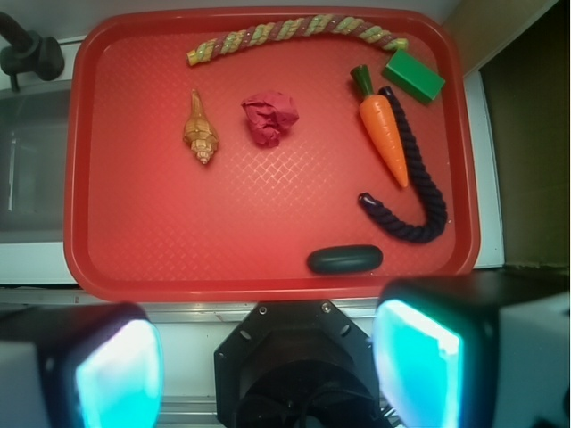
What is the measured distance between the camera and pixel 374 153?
299 millimetres

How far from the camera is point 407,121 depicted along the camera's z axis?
288 mm

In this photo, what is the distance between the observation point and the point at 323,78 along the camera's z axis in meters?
0.306

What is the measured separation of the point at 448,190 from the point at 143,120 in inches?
12.73

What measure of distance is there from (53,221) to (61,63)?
0.176 meters

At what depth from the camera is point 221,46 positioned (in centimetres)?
29.8

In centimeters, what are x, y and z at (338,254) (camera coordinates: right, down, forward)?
(6.2, 3.3, 27.1)

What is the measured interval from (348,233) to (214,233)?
13.2cm

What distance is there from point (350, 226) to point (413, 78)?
166mm

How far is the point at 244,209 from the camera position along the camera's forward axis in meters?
0.292

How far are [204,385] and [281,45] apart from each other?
36.2 cm

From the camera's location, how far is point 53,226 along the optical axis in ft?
0.981

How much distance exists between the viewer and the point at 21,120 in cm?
30.8

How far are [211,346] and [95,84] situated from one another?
0.988 feet

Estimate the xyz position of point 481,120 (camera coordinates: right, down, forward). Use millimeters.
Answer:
(232, -108, 309)

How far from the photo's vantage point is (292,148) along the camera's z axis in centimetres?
29.9

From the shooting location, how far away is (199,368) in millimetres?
288

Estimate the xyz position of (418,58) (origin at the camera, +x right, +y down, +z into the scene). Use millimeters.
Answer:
(162, -175, 309)
